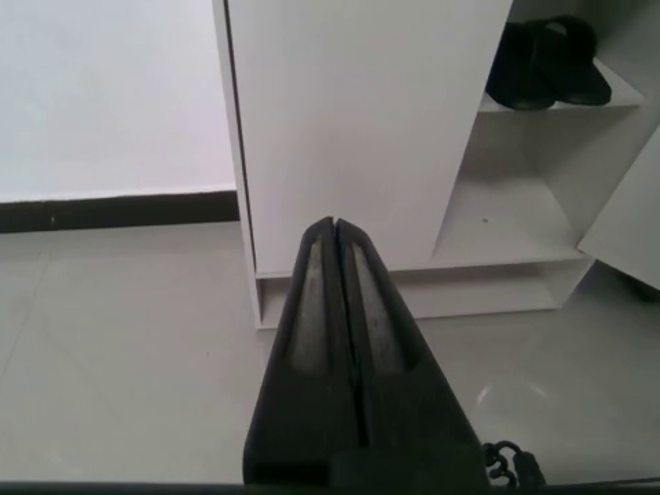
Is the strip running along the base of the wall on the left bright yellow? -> No, it is black.
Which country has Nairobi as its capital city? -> Nairobi is the capital city of Kenya.
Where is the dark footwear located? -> On a shelf in the cabinet.
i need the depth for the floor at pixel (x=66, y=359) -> 0.611 metres.
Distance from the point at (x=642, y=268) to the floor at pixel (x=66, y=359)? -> Approximately 0.786 metres.
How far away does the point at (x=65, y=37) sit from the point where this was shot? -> The depth is 0.569 metres.
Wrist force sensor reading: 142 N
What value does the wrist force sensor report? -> 142 N
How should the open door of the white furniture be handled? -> It should be swung gently by its edge, without forcing the hinges.
